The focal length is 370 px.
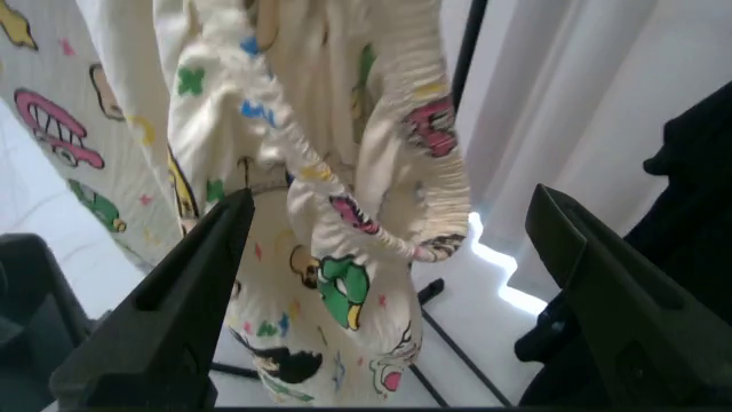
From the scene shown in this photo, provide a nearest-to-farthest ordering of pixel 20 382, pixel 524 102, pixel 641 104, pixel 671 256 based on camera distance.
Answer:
pixel 20 382 → pixel 671 256 → pixel 641 104 → pixel 524 102

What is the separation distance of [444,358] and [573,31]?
0.93 meters

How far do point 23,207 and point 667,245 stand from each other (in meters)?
1.90

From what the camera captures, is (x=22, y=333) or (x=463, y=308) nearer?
(x=22, y=333)

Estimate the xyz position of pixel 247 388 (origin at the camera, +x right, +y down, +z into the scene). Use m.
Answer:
(-0.330, 0.507, 1.021)

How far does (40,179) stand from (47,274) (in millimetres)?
1509

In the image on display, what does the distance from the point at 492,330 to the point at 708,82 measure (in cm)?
81.3

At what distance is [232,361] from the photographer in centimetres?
105.7

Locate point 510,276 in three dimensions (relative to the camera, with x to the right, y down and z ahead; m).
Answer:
(0.483, 0.234, 1.234)

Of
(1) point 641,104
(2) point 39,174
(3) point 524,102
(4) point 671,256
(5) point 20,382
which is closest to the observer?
(5) point 20,382

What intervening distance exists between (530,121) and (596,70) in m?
0.21

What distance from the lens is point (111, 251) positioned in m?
1.26

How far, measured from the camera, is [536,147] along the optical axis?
1022mm

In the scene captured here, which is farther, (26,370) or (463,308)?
(463,308)

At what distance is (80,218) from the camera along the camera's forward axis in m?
1.35

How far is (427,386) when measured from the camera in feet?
3.46

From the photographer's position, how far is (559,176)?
1026mm

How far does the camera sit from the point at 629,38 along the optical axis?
761 millimetres

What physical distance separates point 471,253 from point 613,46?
2.481 feet

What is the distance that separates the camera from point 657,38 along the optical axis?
708 mm

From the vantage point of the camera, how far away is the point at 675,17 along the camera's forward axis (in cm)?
66.9

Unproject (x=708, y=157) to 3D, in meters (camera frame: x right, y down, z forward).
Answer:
(0.396, -0.056, 0.424)

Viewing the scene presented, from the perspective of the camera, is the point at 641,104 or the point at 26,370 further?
the point at 641,104
